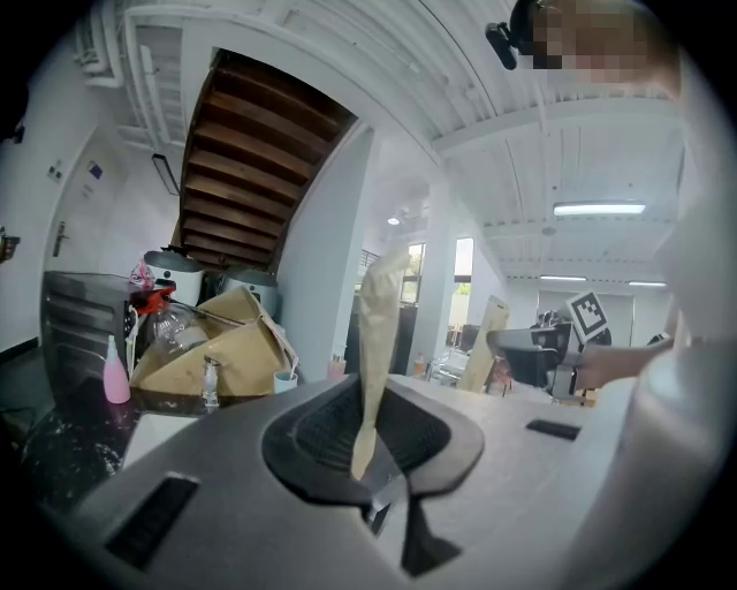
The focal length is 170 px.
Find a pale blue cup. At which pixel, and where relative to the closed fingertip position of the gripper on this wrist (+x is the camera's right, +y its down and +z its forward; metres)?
[285,382], offset (-0.285, 0.253, 0.404)

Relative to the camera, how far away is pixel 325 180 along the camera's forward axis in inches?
69.88

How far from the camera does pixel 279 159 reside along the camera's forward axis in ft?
4.263

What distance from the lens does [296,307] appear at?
1.617m

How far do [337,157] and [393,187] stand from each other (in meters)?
0.947

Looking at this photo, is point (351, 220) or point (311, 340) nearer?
point (351, 220)

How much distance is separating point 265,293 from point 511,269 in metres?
6.128

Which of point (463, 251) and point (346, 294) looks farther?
point (463, 251)

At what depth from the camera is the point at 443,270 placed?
1.503m

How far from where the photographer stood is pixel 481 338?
250mm

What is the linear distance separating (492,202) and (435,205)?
1.329 m

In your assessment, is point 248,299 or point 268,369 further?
point 248,299

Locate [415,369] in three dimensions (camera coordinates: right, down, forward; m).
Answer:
(0.330, 0.542, 1.120)

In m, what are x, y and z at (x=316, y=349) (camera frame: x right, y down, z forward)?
(-0.363, 0.415, 1.168)

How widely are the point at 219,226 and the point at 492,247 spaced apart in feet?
16.017

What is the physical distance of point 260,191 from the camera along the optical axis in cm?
156.7

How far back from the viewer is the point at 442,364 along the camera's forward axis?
1.281m

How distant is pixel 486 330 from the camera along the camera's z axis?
0.820 ft
